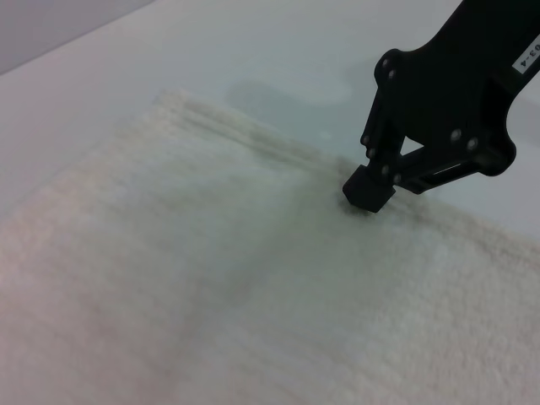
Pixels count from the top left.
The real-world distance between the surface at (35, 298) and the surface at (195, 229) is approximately 8.0 cm.
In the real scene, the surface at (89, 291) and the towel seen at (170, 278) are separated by 3.6 cm, point to point.
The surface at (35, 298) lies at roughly 22.5 cm from the camera.
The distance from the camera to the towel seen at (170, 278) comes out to 24.0 cm.
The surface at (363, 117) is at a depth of 35.9 cm.
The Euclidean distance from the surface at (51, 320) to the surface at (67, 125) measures 14.0 cm.
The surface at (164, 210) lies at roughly 27.1 cm from the camera.
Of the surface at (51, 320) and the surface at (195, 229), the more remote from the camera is the surface at (195, 229).
